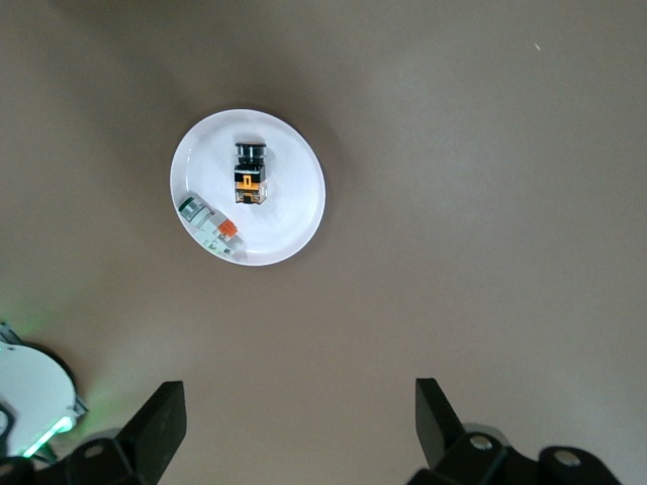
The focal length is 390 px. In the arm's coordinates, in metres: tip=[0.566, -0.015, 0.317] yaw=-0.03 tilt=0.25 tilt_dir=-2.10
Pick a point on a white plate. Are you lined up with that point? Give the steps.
White plate: pixel (275, 227)
Where the gripper would land: (347, 206)
Gap right in the picture ≈ -0.086 m
Gap up in the picture ≈ -0.028 m
Picture right, in the arm's axes = (cos(yaw), sin(yaw)) = (cos(-0.03), sin(-0.03)) = (1.000, -0.030)
Picture up, in the arm's axes = (-sin(yaw), cos(yaw)) = (0.030, 1.000)
Move = gap right * picture right + gap up * picture up = -0.086 * (1.000, -0.030) + (-0.028) * (0.030, 1.000) = (-0.087, -0.025) m
Goal = tip + move = (0.566, -0.015) + (-0.087, -0.025) = (0.479, -0.040) m
Length of the move = sqrt((-0.087)^2 + (-0.025)^2) = 0.091 m
Lined up (within 0.02 m)? 0.091 >= 0.02, so no
